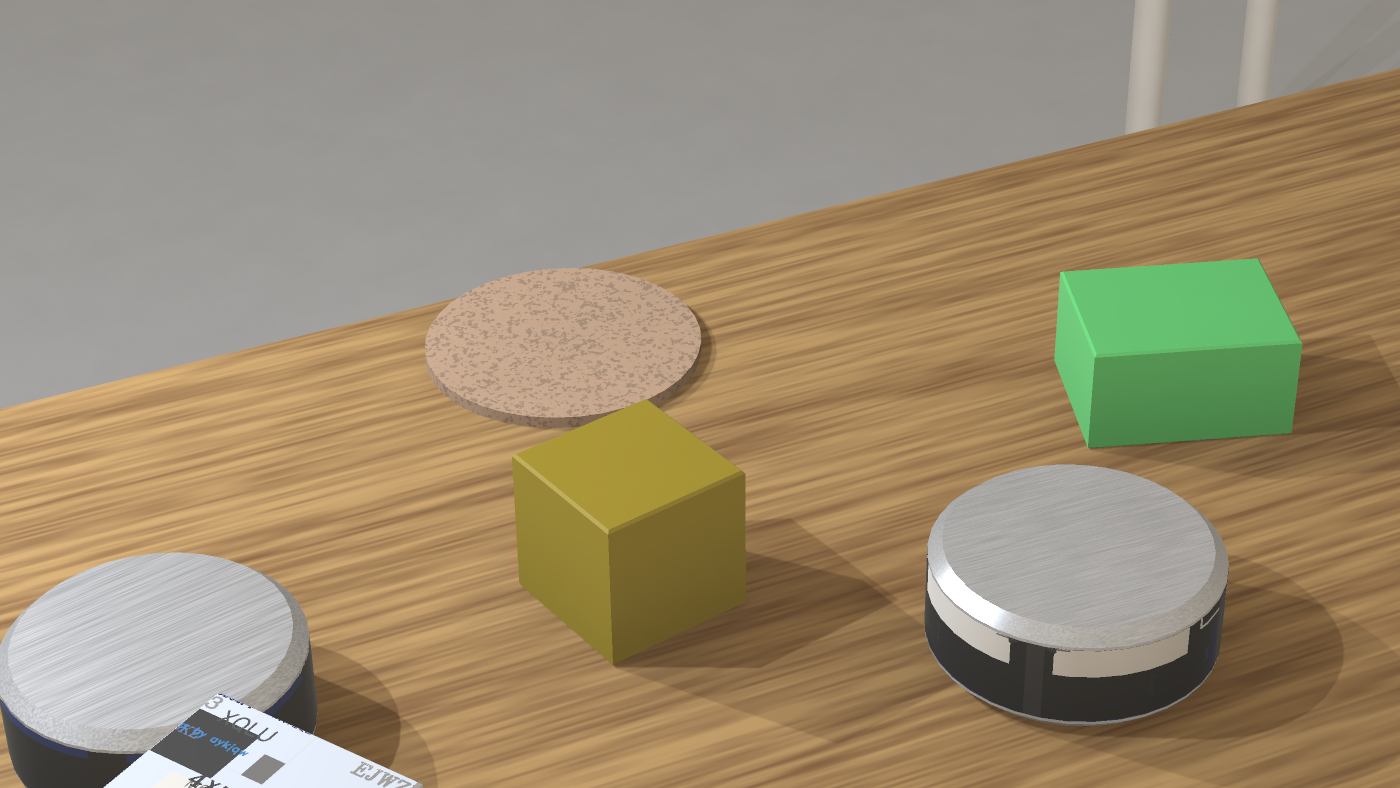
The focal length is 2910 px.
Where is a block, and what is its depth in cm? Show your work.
Pixel: (630, 529)
Edges: (587, 424), (676, 633)
Apparent size = √((676 − 587)² + (633 − 424)²) = 227 px
Physical size ≈ 6.6 cm
Depth = focal length × physical size ÷ apparent size = 2910 × 6.6 ÷ 227 = 84.6 cm
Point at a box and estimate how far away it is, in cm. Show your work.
Pixel: (1176, 353)
Edges: (1055, 361), (1301, 344)
Apparent size = √((1301 − 1055)² + (361 − 344)²) = 247 px
Physical size ≈ 8.2 cm
Depth = focal length × physical size ÷ apparent size = 2910 × 8.2 ÷ 247 = 96.6 cm
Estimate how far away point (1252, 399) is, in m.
0.92
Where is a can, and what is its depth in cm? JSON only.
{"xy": [146, 662], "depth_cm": 78.4}
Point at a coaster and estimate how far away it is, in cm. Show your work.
Pixel: (562, 346)
Edges: (425, 348), (700, 348)
Apparent size = 700 − 425 = 275 px
Physical size ≈ 9.2 cm
Depth = focal length × physical size ÷ apparent size = 2910 × 9.2 ÷ 275 = 97.4 cm
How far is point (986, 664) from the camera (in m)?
0.81
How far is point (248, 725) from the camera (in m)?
0.69
